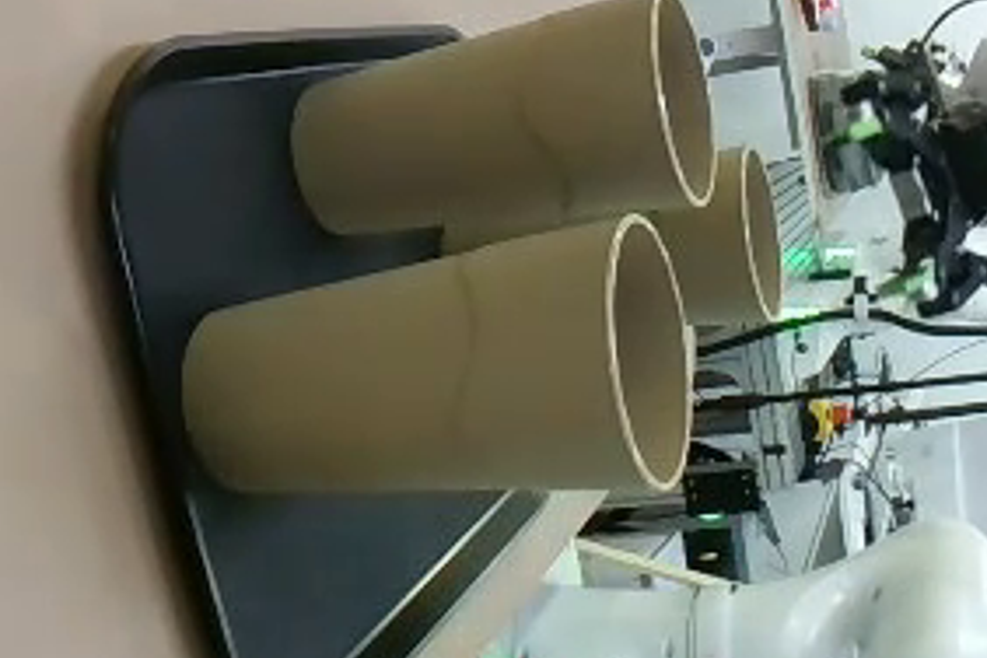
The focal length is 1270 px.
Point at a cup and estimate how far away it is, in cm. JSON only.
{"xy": [558, 120], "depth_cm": 45.6}
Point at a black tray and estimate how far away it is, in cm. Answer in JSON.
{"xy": [316, 593], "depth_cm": 48.8}
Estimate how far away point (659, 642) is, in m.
0.94
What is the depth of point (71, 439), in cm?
36.7
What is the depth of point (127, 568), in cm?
38.6
